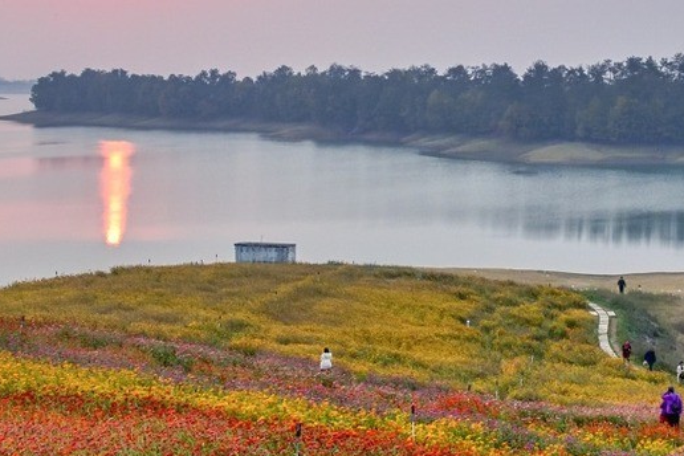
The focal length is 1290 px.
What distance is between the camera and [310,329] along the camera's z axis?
4773 cm

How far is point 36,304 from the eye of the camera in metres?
49.0

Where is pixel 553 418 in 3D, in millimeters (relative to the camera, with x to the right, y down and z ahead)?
(4543, 4082, 27679)

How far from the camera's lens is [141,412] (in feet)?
77.2

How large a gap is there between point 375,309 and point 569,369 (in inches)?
463

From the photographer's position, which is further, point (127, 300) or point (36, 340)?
point (127, 300)

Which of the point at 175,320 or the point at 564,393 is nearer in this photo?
the point at 564,393

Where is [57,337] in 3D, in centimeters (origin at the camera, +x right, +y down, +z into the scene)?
(-770, 295, 3653)

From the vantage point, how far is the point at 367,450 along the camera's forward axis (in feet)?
65.7

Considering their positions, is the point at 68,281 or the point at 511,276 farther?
the point at 511,276

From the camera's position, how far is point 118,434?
783 inches

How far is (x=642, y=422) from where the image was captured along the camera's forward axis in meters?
27.6

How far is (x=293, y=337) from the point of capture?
45.7m

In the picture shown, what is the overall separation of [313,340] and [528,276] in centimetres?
3599

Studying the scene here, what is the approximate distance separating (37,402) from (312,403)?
5.36m

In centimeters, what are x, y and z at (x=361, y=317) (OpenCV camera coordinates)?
(82, 358, 5225)

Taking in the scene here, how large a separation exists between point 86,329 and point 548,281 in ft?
135

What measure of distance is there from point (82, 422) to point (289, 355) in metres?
18.5

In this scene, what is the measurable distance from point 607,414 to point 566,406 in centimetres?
356

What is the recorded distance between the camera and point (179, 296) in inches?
2084

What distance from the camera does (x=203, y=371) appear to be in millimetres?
32059

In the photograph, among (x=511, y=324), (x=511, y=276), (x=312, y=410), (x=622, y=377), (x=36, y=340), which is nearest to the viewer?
(x=312, y=410)

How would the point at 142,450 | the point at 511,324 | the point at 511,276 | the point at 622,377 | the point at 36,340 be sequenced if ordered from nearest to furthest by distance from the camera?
the point at 142,450
the point at 36,340
the point at 622,377
the point at 511,324
the point at 511,276
